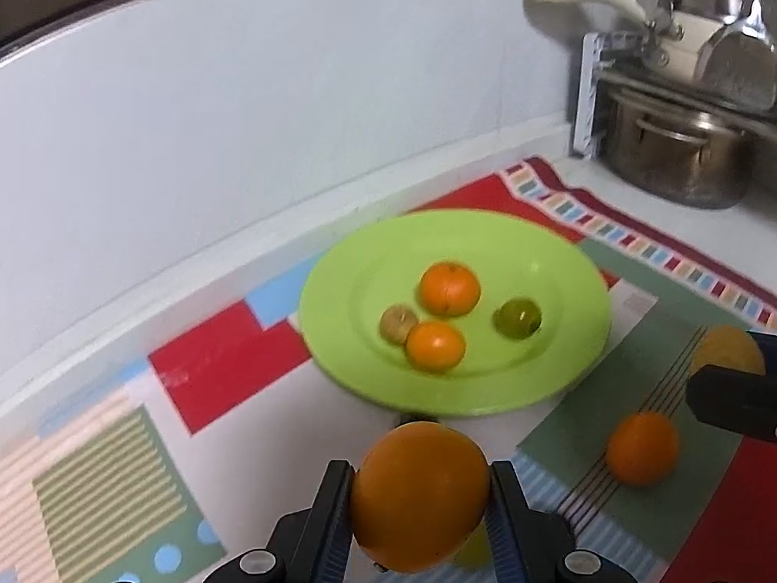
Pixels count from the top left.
If the left half of the photo were blacked out, could you still see the part of the patterned cloth located at x=116, y=494? No
Suppose two copies of the patterned cloth located at x=116, y=494 slid sideways at the same speed in opposite directions. Which way, left or right, is the one that exits the photo last going? Right
